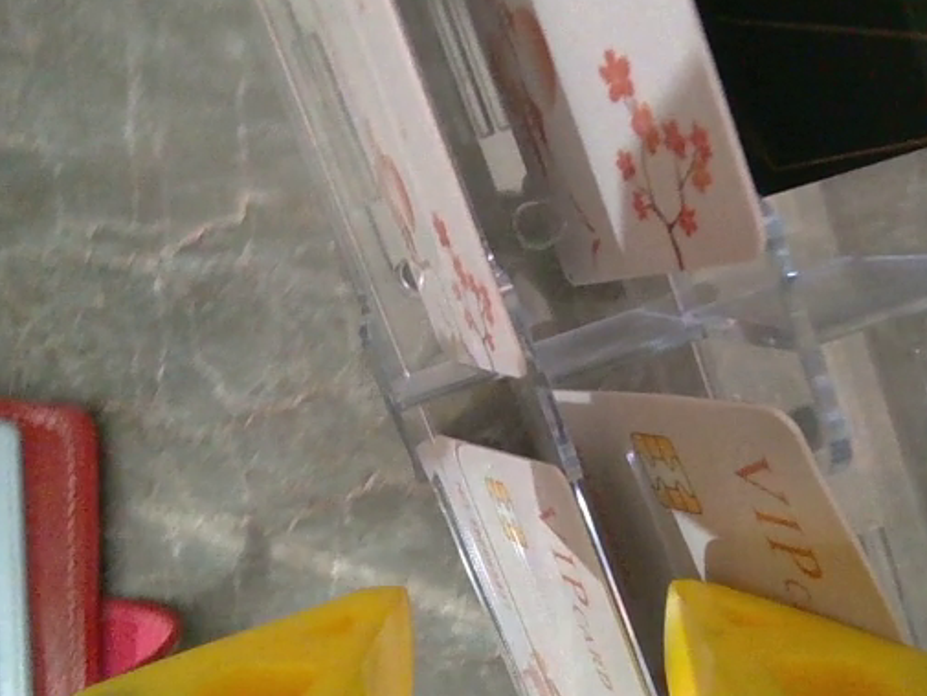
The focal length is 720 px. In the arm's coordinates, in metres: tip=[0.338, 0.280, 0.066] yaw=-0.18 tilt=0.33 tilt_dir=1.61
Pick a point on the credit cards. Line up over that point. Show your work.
Credit cards: at (762, 498)
Where the gripper would land: (552, 491)
Error right in the image ≈ 0.025 m
Error up in the image ≈ 0.022 m
Image right, in the arm's axes = (cos(yaw), sin(yaw)) = (cos(-0.18), sin(-0.18)) = (0.984, -0.179)
Image up, in the arm's axes = (-sin(yaw), cos(yaw)) = (0.179, 0.984)
Move = error right * image right + error up * image up = 0.025 * (0.984, -0.179) + 0.022 * (0.179, 0.984) = (0.029, 0.017) m
Target = tip + move = (0.338, 0.280) + (0.029, 0.017) = (0.367, 0.297) m
Length of the move = sqrt(0.029^2 + 0.017^2) = 0.034 m
Lined up before moving (within 0.02 m)? 0.034 >= 0.02, so no
